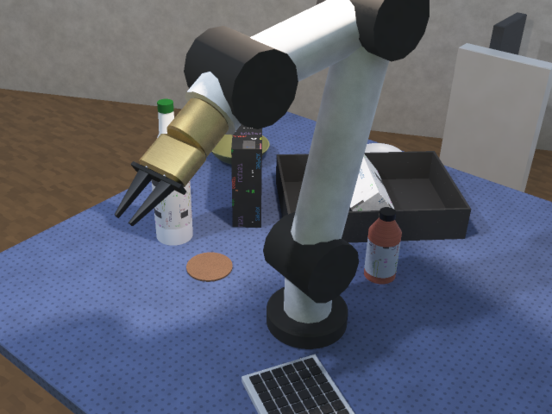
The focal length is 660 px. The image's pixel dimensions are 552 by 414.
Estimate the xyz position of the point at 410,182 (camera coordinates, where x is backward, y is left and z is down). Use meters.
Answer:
(-1.600, -0.326, -0.059)

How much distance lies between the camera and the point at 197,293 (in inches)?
48.62

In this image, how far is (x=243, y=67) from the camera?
2.721 ft

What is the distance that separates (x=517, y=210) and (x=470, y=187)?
130 mm

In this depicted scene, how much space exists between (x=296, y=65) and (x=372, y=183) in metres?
0.56

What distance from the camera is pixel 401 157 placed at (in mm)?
1580

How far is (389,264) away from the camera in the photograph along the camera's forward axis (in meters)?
1.25

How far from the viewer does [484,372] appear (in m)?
1.08

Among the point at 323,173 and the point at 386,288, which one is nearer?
the point at 323,173

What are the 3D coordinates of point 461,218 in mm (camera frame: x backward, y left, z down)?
(-1377, -385, 24)

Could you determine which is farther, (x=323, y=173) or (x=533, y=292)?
(x=533, y=292)

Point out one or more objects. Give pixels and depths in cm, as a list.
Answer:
- bottle [383,247]: 122.5 cm
- coaster [209,266]: 129.8 cm
- box [247,177]: 135.8 cm

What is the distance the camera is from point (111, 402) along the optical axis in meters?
1.01

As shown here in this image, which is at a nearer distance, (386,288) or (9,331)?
(9,331)

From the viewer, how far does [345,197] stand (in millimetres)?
1018

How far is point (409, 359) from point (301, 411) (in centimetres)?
22.4

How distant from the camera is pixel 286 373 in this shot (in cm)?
104.8

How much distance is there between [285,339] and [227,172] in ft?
2.00
